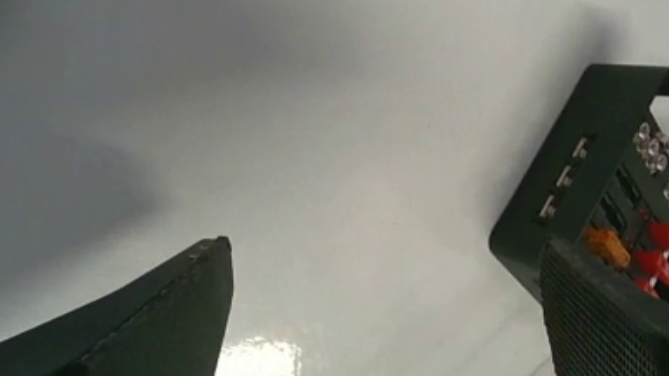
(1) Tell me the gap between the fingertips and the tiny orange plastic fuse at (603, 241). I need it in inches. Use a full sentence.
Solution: The tiny orange plastic fuse at (603, 241) lies roughly 4.5in from the fingertips.
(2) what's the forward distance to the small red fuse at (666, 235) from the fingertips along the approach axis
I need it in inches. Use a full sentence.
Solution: To be level with the small red fuse at (666, 235), the gripper must still advance 2.4in.
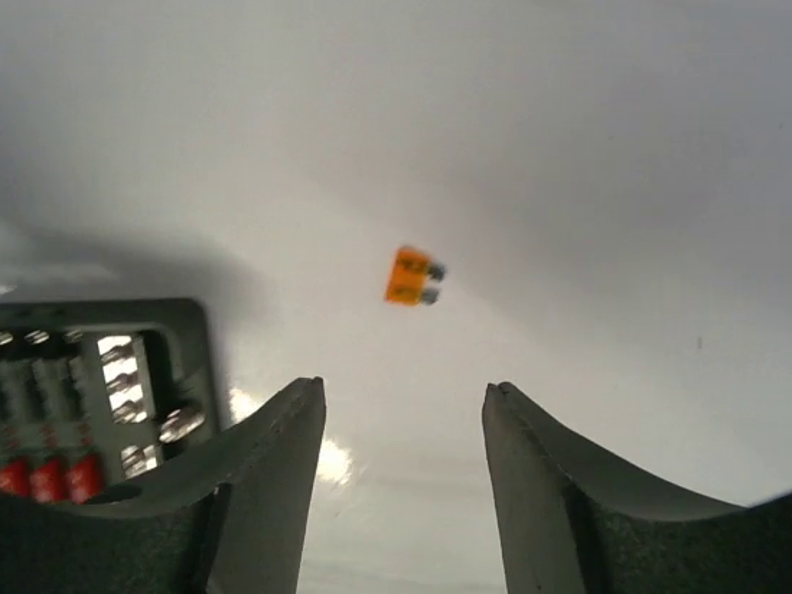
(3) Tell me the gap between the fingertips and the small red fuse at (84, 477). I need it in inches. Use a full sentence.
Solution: The small red fuse at (84, 477) lies roughly 4.7in from the fingertips.
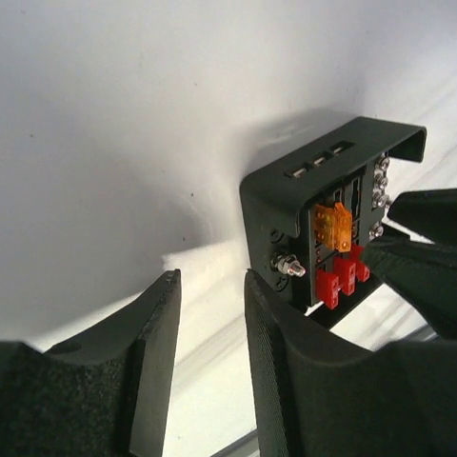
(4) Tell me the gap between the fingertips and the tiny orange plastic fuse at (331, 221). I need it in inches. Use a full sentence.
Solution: The tiny orange plastic fuse at (331, 221) lies roughly 2.4in from the fingertips.
